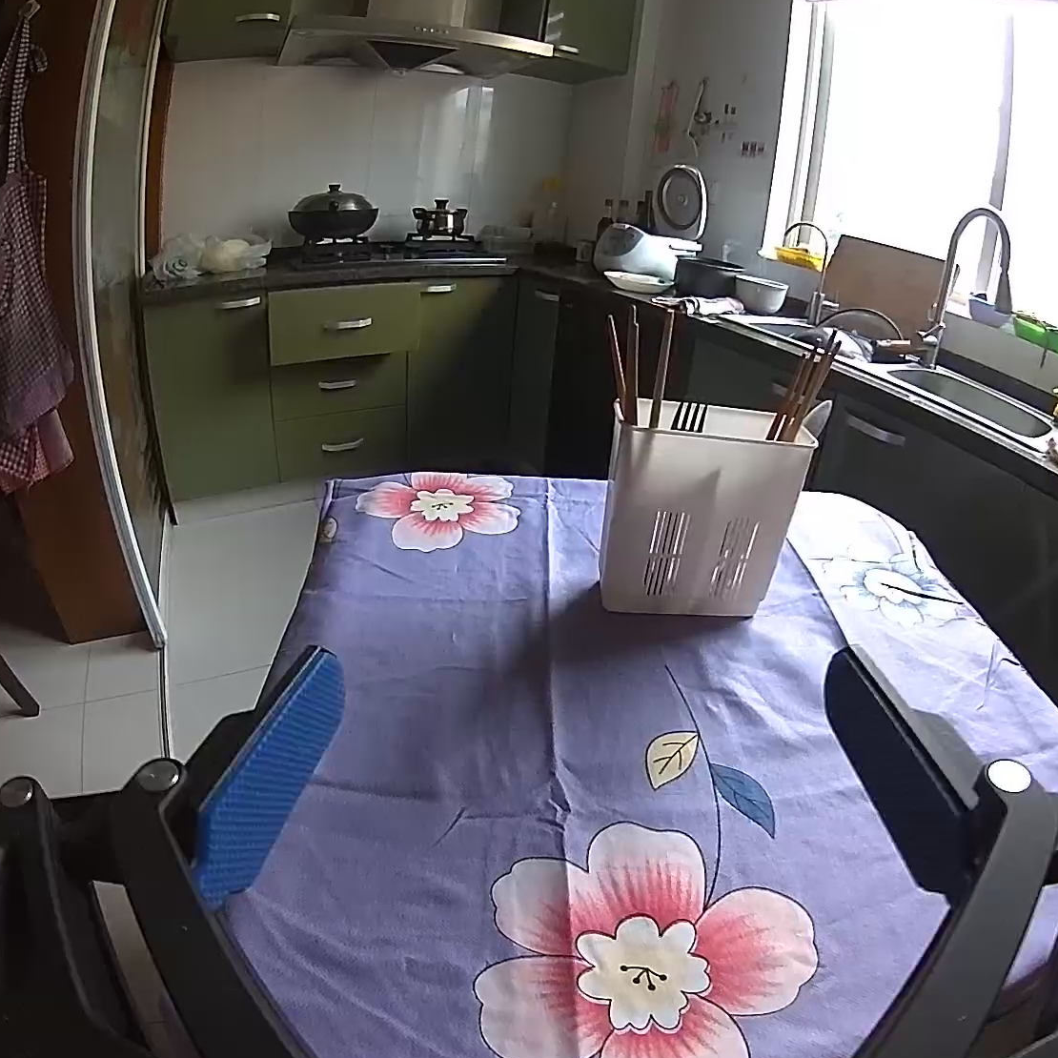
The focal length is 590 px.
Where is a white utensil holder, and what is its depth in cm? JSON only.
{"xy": [696, 509], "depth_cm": 41.3}
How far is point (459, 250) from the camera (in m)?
2.007
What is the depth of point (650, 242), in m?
1.668
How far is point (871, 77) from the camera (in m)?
1.353
